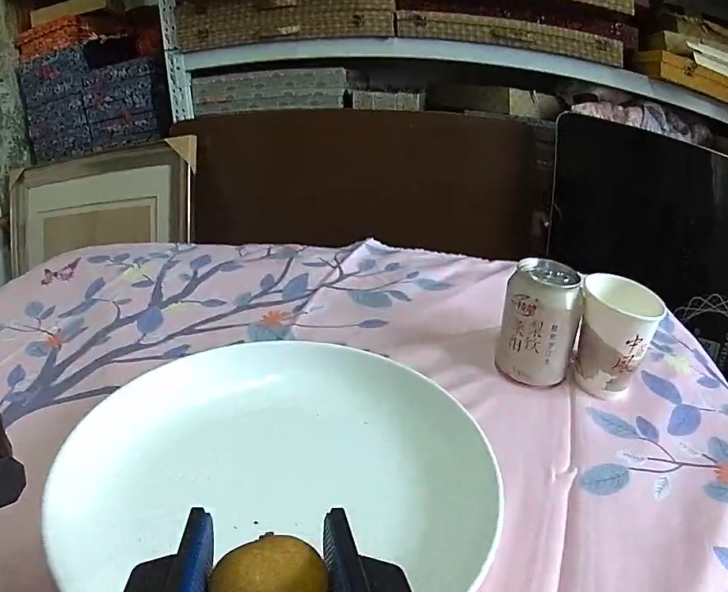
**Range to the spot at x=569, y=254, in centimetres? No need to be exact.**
Roughly 103 centimetres from the viewpoint.

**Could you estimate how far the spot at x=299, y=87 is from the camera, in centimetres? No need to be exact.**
Estimated at 114 centimetres.

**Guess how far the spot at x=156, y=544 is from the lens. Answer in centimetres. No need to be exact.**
22 centimetres or so.

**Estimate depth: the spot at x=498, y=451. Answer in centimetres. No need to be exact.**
It's roughly 31 centimetres from the lens.

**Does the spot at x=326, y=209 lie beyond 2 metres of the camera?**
nope

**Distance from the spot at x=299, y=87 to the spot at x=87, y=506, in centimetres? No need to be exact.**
That's roughly 112 centimetres.

